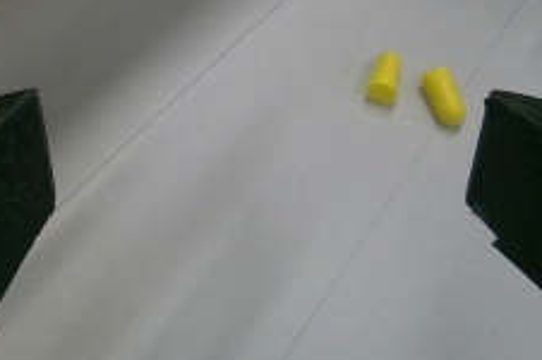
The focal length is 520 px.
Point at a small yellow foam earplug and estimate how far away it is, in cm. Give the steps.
Pixel: (442, 92)
Endpoints: (433, 70), (456, 125)
Apparent span = sqrt((456 - 433)**2 + (125 - 70)**2) = 60 px
Real span ~ 2.5 cm
Depth = focal length * real span / apparent span = 520 * 2.5 / 60 = 21.7 cm
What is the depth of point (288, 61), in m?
0.228
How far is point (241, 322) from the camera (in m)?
0.167
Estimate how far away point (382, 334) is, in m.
0.169
